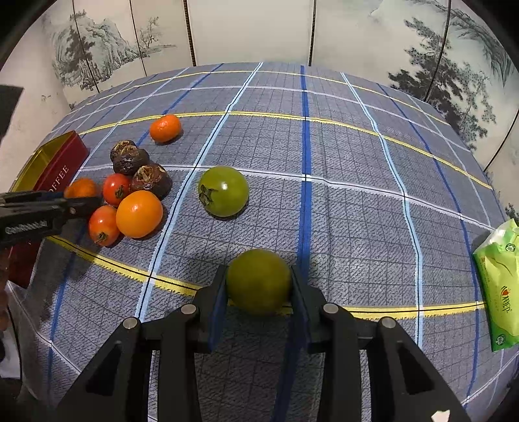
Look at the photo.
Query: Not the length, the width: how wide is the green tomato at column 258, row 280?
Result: approximately 35 millimetres
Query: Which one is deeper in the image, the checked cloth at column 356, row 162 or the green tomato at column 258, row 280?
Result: the checked cloth
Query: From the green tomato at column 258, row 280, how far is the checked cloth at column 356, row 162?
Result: approximately 164 millimetres
